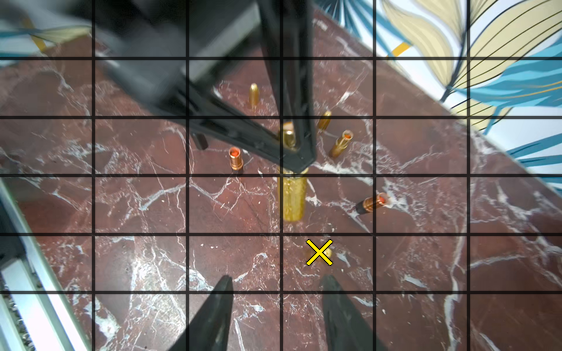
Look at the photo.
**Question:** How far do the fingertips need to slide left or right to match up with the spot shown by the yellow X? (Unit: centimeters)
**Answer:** 5.3 to the right

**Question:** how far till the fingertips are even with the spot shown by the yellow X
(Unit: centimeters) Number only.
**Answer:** 11.8

